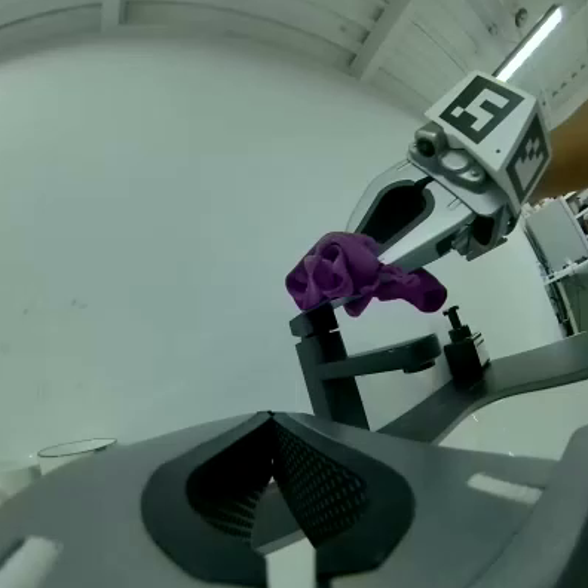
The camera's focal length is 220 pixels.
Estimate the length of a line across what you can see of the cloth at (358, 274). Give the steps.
Physical size ≈ 12.6 cm
Edges: (288, 274), (428, 274)
Size in pixels = 428 − 288 = 140 px
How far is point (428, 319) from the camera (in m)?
0.409
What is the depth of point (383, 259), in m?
0.164
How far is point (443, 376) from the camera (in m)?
0.373
